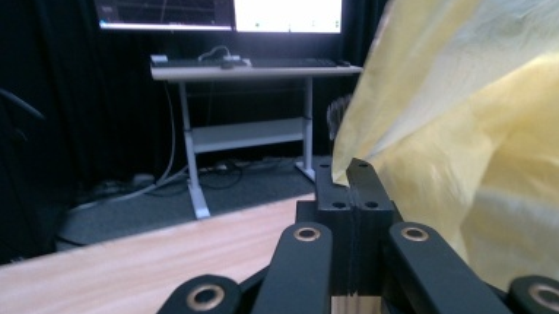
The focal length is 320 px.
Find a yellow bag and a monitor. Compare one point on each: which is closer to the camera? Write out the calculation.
Yellow bag: at (447, 102), depth ≈ 12.2 cm
Monitor: at (172, 10), depth ≈ 150.2 cm
Compare the depths: 12.2 < 150.2
Answer: yellow bag
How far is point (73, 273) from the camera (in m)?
0.398
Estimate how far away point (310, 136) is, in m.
2.033
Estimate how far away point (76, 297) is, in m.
0.366
